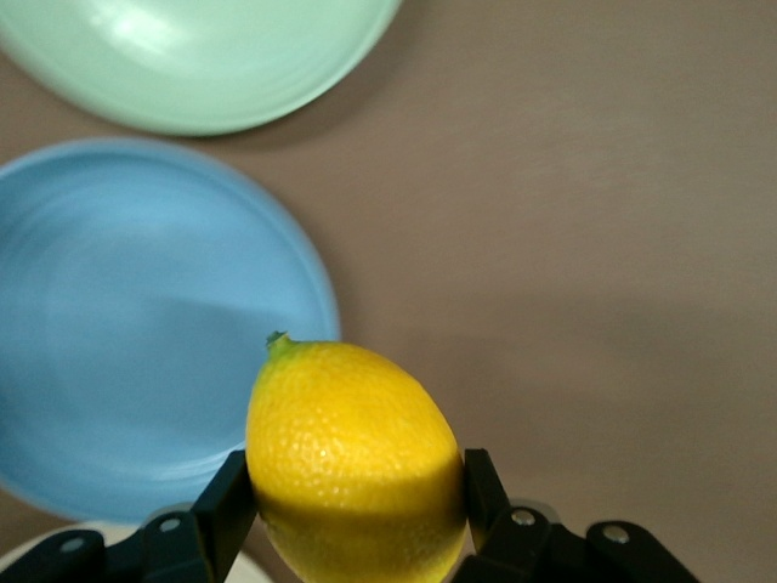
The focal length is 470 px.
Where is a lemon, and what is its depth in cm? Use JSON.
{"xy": [355, 458], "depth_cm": 13.1}
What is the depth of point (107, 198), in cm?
23.3
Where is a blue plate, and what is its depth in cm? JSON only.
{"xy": [152, 267], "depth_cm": 24.2}
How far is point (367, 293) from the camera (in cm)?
25.9
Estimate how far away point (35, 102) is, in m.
0.23
